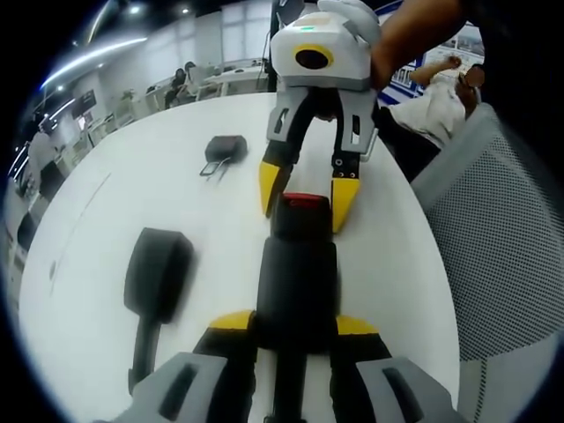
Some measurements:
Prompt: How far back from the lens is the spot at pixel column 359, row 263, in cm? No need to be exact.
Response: 15 cm

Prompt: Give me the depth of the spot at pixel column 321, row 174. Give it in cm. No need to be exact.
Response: 22 cm

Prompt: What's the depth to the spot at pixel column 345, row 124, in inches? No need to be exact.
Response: 5 in

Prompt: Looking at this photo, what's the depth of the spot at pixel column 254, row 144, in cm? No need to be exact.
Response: 27 cm

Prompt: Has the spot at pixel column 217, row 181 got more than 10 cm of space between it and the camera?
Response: Yes

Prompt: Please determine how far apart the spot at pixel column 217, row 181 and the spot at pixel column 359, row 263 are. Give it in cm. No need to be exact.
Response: 18 cm

